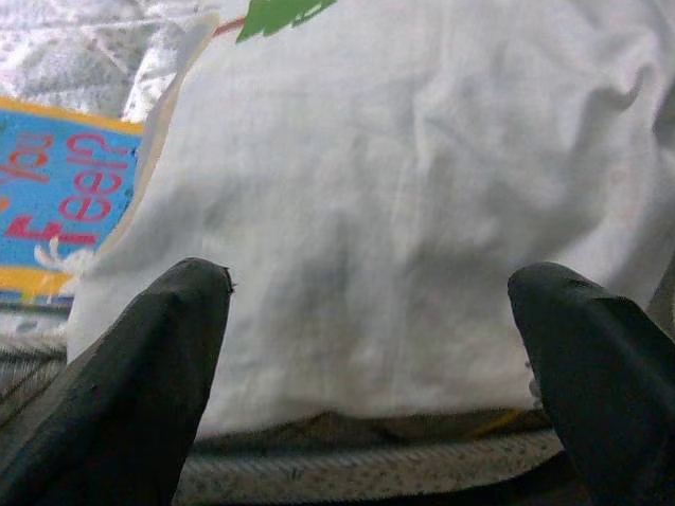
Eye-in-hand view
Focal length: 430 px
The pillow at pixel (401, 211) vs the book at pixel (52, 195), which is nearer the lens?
The pillow, I think.
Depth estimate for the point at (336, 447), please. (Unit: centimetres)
That's 25.1 centimetres.
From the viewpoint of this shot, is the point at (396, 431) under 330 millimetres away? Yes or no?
Yes
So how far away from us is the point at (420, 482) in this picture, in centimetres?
The depth is 32.4 centimetres.
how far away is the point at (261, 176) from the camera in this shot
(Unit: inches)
Roughly 7.0 inches.
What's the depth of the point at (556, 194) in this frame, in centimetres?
It's roughly 17.6 centimetres from the lens.
